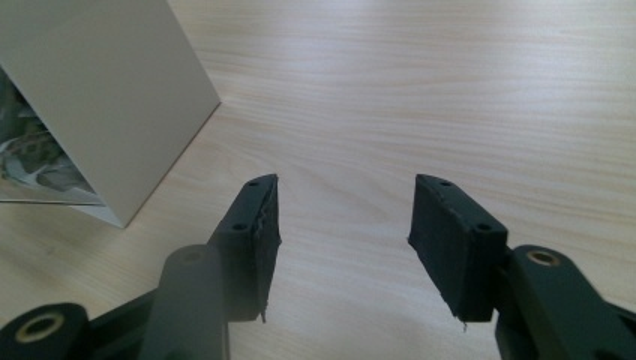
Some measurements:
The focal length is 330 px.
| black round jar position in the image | can't see any black round jar |
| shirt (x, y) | not in frame |
| white box visible | yes |
